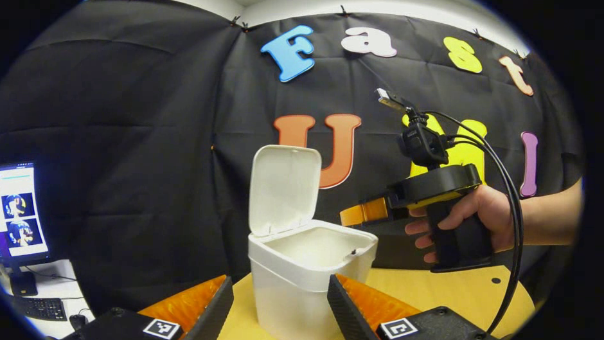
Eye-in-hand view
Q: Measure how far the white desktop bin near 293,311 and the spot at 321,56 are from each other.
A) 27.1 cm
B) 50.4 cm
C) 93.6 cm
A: C
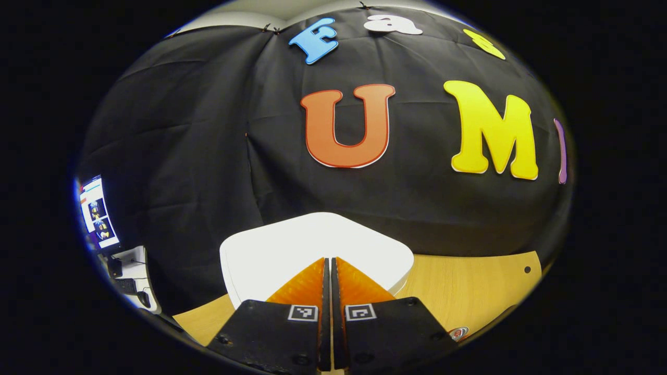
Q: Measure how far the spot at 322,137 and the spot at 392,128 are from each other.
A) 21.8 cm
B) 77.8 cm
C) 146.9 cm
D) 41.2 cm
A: A
